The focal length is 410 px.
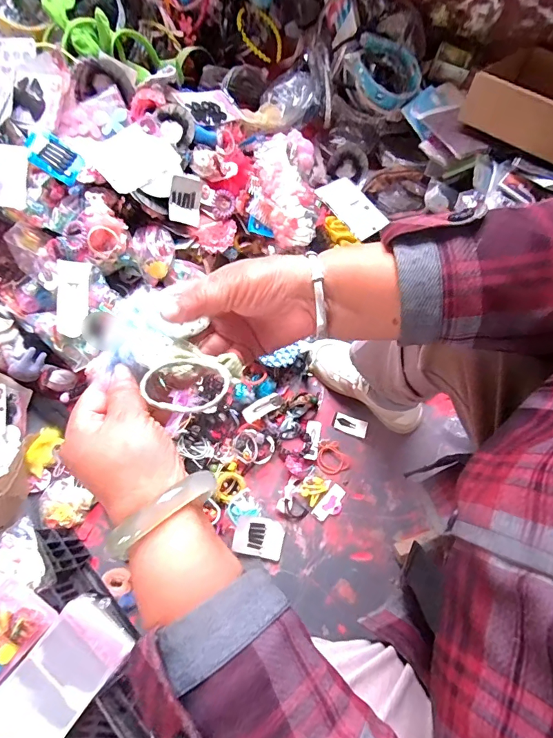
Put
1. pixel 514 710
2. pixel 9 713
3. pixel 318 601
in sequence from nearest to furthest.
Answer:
pixel 514 710 → pixel 9 713 → pixel 318 601

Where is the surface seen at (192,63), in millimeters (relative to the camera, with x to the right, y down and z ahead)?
(-208, -758, 1024)

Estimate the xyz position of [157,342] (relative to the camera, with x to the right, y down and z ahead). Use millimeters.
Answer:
(-87, -19, 300)

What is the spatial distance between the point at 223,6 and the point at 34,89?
1.701ft

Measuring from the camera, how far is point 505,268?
0.915 ft

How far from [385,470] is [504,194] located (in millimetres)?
549

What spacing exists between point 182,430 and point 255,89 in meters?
0.849

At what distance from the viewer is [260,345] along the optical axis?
0.335m

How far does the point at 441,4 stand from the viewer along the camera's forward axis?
1018 mm

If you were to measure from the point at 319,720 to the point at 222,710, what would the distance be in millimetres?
51

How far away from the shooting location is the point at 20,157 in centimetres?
69.5

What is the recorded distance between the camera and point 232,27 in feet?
3.310

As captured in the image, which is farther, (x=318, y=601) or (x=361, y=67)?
(x=361, y=67)

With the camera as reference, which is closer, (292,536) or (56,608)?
(56,608)

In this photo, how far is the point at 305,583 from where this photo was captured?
0.705 m

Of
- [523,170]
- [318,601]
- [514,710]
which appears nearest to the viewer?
[514,710]

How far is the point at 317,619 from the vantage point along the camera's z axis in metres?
0.683

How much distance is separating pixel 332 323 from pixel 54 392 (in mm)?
667

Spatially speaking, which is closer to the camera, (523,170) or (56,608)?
(56,608)

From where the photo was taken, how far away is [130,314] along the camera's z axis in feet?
0.994

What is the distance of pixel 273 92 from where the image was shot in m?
1.001

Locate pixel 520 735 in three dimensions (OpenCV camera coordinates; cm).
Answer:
(10.6, 16.0, 17.9)

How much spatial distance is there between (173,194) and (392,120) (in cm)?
51.5
